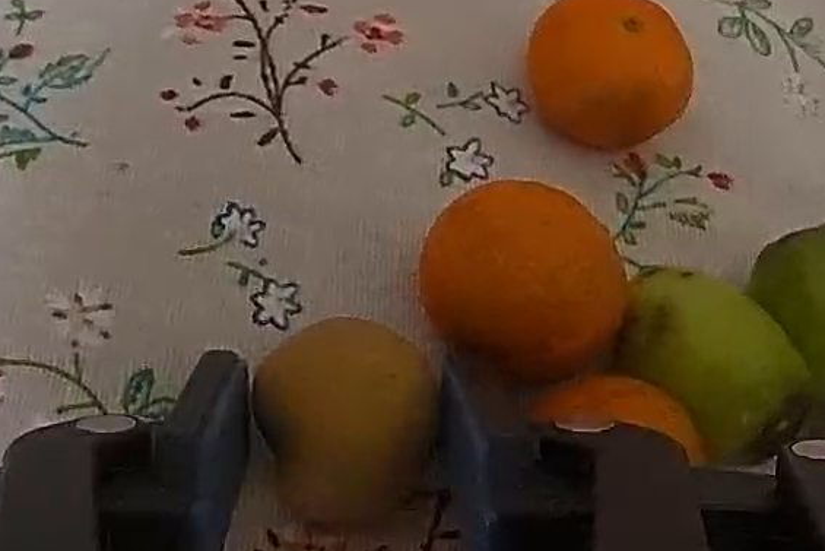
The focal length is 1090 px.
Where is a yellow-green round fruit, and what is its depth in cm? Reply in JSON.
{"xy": [346, 415], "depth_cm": 14.5}
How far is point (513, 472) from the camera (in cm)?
10.7
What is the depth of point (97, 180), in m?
0.19
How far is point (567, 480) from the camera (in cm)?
10.5
